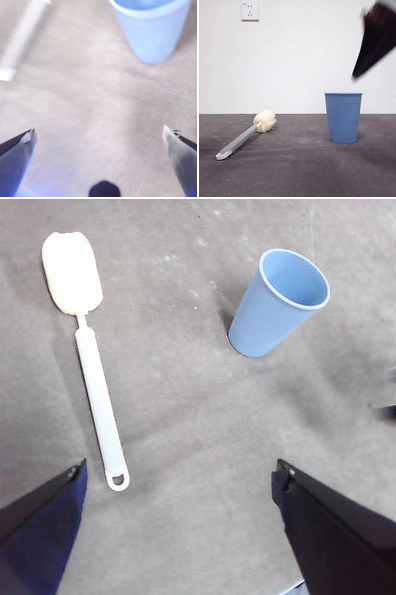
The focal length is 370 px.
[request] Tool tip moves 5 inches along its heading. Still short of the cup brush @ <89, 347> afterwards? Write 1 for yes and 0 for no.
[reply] 1
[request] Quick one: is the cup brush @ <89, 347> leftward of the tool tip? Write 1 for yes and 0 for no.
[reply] 1
